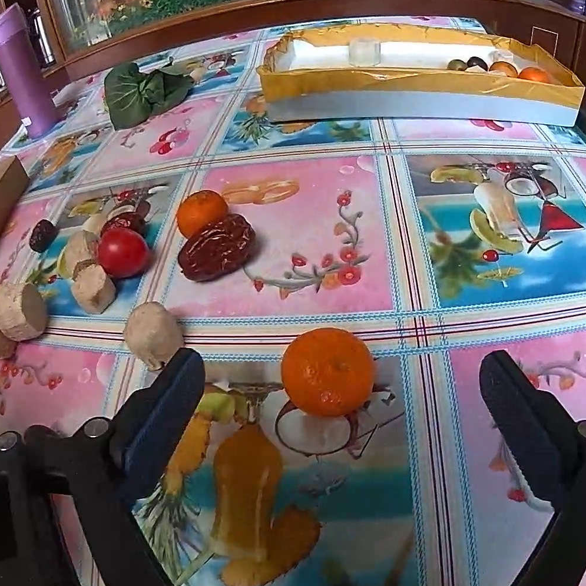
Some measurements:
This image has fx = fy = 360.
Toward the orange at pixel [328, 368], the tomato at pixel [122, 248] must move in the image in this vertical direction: down.
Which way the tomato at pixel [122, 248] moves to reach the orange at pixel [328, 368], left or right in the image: right.
